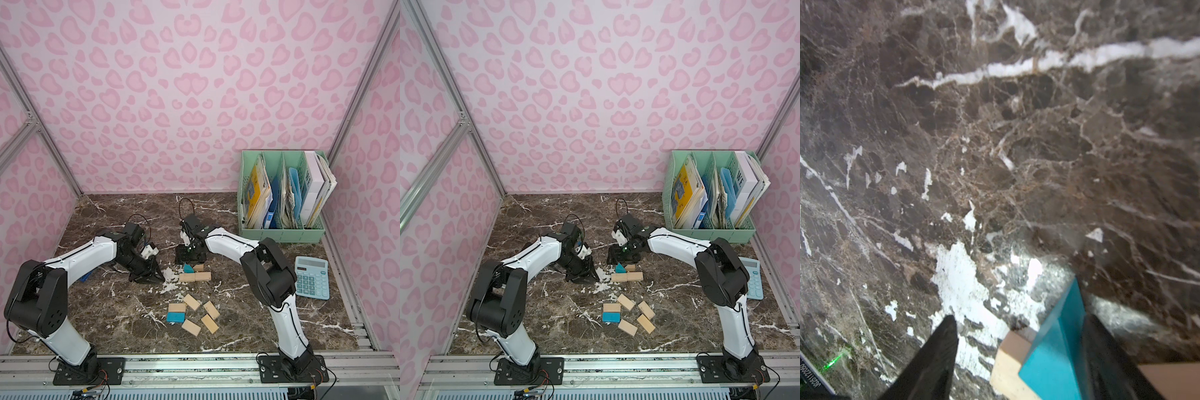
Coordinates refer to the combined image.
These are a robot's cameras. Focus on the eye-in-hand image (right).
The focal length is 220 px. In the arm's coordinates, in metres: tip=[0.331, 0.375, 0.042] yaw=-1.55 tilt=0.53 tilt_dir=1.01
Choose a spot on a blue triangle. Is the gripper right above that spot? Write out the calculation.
Blue triangle: pixel (1057, 346)
Going straight down, the gripper lands at: (1044, 291)
Offset right in the image: about 0.017 m
Offset up in the image: about -0.002 m
Image right, in the arm's axes = (cos(yaw), sin(yaw)) = (cos(-1.55), sin(-1.55)) = (0.021, -1.000)
Image up, in the arm's axes = (-sin(yaw), cos(yaw)) = (1.000, 0.021)
Move = offset right * image right + offset up * image up = 0.017 * (0.021, -1.000) + (-0.002) * (1.000, 0.021) = (-0.002, -0.017) m
Goal = tip + move = (0.331, 0.375) + (-0.002, -0.017) = (0.329, 0.358) m
Distance to move = sqrt((-0.002)^2 + (-0.017)^2) = 0.017 m
Lined up (within 0.02 m)? 0.017 < 0.02, so yes
